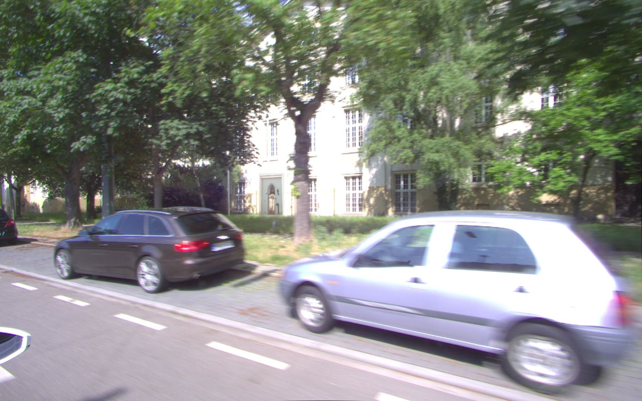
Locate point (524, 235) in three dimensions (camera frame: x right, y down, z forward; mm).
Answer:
(1790, 244, 2897)

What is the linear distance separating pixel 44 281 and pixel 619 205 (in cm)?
2714

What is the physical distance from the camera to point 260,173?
32.4 metres

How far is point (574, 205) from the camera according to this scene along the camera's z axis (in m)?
17.9

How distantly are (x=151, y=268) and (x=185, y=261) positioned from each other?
75 cm

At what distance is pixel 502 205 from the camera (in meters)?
22.6

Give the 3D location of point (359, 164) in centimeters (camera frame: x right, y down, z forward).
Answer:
(313, -331, 2684)

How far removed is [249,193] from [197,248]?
91.2ft

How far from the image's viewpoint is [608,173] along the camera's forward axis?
19.8 m

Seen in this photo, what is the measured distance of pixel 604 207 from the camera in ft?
64.7

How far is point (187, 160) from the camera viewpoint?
2957 centimetres

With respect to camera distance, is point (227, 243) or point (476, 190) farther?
point (476, 190)

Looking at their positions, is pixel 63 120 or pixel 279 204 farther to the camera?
pixel 279 204

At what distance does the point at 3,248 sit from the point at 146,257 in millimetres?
10248

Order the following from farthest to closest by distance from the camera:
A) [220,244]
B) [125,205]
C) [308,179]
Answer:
[125,205]
[308,179]
[220,244]

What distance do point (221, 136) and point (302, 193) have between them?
5.61 meters

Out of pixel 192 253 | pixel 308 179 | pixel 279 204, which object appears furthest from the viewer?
pixel 279 204

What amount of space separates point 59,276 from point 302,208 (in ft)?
18.9

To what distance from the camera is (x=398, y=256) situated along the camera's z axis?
12.8 ft

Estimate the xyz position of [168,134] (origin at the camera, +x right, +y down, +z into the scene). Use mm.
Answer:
(-4807, -2161, 10290)

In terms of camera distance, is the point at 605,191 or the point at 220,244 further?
the point at 605,191

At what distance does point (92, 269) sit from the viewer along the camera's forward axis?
22.1 ft

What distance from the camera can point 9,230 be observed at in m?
12.4
